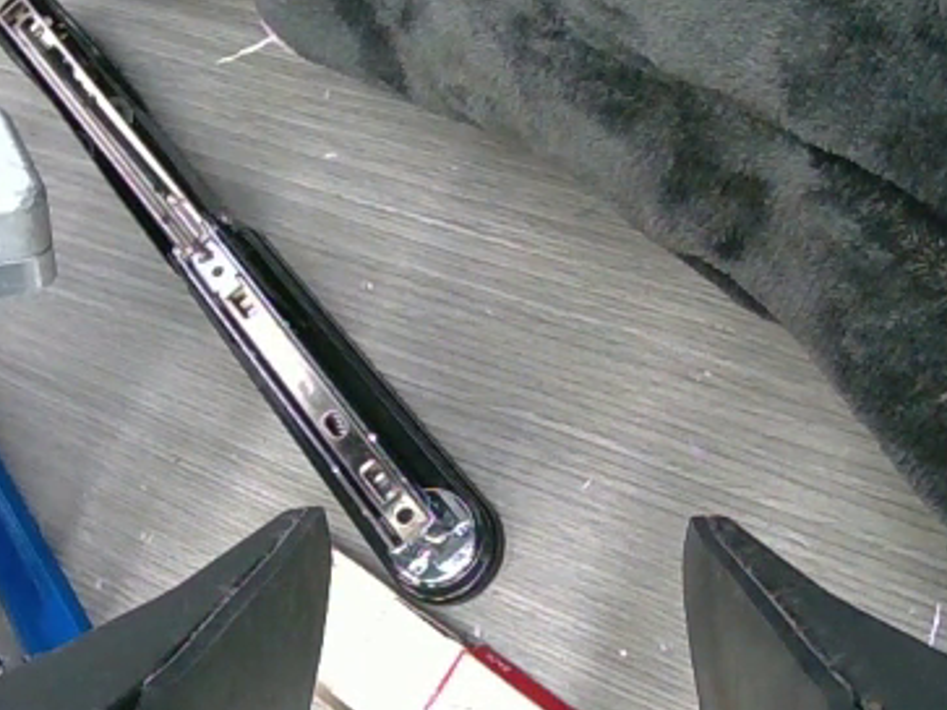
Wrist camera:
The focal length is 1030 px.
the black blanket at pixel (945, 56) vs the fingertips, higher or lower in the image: higher
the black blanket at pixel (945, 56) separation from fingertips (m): 0.101
